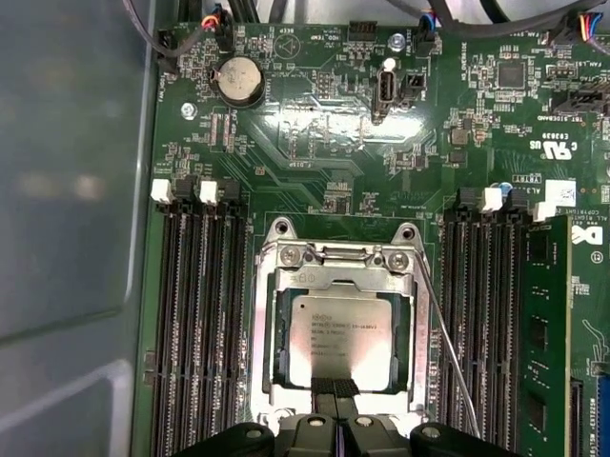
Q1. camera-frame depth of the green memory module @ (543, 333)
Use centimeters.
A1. 14.3 cm.

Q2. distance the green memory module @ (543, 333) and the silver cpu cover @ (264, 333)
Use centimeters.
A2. 11.2 cm.

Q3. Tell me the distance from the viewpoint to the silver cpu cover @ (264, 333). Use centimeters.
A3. 16.5 cm.

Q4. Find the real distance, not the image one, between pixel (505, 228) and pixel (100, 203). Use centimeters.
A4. 16.4 cm.

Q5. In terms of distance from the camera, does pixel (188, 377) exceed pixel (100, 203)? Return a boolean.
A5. True

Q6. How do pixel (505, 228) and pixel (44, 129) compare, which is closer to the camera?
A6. Pixel (44, 129).

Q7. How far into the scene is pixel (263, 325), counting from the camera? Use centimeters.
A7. 16.6 cm.

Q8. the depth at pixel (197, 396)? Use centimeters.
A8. 16.5 cm.

